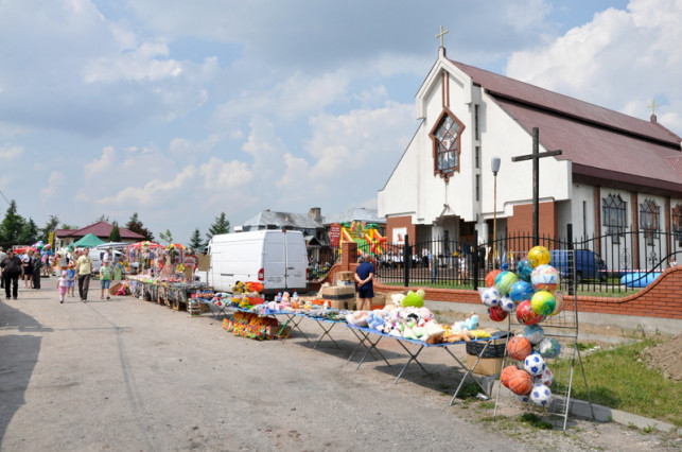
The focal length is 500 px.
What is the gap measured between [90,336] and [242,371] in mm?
4988

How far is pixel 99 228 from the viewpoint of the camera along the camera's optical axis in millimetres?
72375

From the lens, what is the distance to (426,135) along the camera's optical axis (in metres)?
29.4

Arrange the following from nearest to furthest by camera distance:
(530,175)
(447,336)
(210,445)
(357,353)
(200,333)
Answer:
(210,445) < (447,336) < (357,353) < (200,333) < (530,175)

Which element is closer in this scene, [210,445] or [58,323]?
[210,445]

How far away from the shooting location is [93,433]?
5.14 m

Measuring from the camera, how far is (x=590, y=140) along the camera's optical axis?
2848 centimetres

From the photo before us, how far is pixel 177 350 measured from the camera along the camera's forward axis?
962 centimetres

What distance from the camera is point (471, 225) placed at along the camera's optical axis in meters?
28.8

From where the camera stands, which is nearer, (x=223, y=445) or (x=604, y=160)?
(x=223, y=445)

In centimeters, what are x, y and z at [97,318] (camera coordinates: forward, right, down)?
(1405, -684, 260)

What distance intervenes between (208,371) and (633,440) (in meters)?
5.80

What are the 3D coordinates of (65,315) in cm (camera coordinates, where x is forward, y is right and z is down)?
(1470, -809, 263)

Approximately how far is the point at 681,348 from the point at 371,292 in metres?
6.83

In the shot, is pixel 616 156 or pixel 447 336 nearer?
pixel 447 336

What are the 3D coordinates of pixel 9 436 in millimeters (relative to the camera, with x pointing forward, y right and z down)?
(5012, -3320, 2106)

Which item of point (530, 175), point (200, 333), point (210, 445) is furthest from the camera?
point (530, 175)

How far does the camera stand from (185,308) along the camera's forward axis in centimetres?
1691

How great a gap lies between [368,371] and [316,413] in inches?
93.7

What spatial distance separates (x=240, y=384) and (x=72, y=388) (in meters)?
2.23

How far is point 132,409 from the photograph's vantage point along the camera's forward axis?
593cm

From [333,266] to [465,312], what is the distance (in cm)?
754

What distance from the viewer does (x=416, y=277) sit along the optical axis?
1756 centimetres
